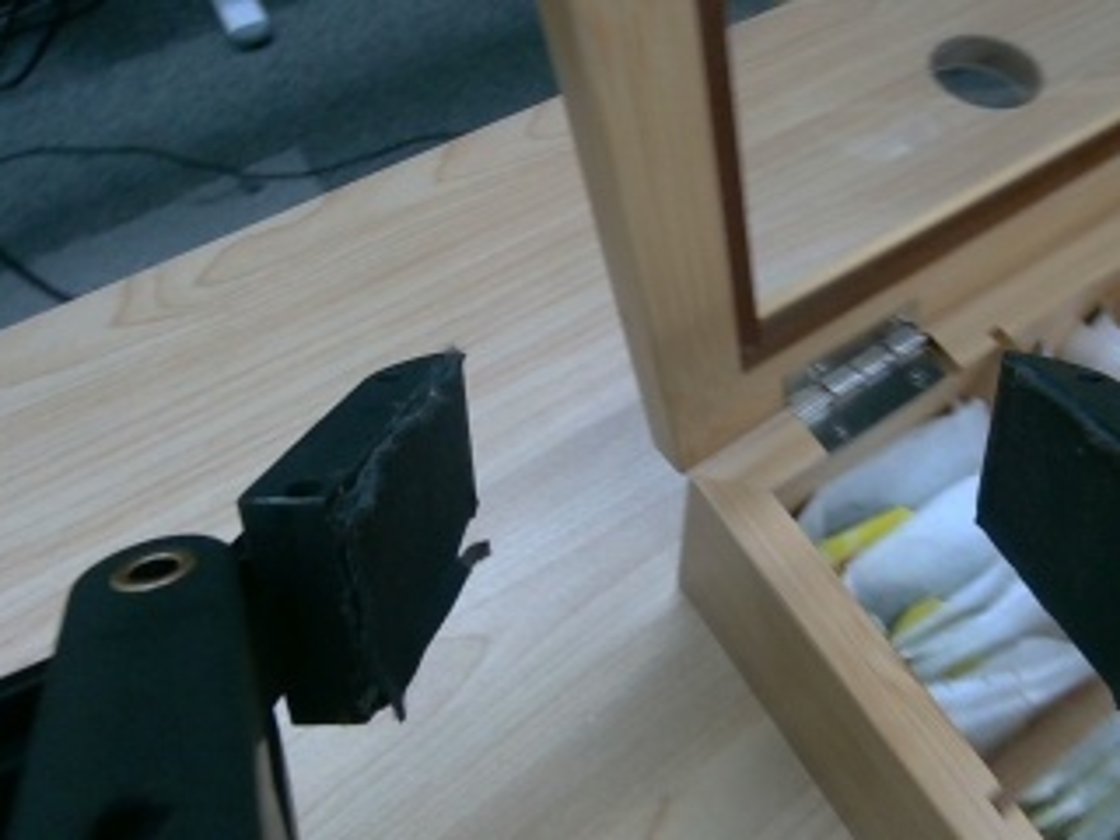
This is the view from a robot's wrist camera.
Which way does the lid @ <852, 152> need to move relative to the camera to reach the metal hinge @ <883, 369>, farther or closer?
Closer
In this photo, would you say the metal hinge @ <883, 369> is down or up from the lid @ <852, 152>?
Down
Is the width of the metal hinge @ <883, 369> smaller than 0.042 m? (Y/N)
Y
